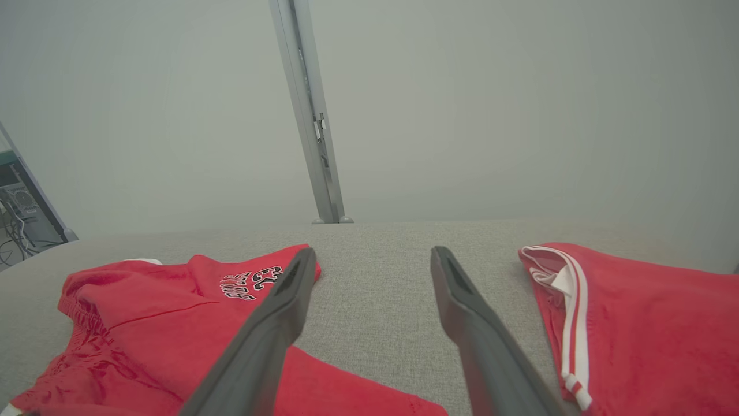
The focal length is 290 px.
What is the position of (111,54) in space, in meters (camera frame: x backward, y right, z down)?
(-0.654, -0.616, -0.367)

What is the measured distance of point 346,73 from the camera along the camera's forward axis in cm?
60.6

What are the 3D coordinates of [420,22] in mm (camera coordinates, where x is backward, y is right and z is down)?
(-539, 101, -352)

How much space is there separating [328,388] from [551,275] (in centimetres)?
19.4

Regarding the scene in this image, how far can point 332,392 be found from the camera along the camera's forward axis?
17.9 centimetres

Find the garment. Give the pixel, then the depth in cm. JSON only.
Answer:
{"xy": [144, 323], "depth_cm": 21.3}

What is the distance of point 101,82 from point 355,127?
2.164ft

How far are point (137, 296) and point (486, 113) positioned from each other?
61.7cm

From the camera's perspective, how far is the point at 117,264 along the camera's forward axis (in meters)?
0.296

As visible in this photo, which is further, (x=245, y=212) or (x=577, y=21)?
(x=245, y=212)

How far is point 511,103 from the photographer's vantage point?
1.846ft

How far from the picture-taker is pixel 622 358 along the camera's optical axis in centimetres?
16.5

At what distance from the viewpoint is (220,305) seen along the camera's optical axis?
0.771 ft

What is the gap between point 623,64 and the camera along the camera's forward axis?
492mm

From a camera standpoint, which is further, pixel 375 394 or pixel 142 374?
pixel 142 374

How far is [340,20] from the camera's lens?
22.21 inches

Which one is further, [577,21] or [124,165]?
[124,165]

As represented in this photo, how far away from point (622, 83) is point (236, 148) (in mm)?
825
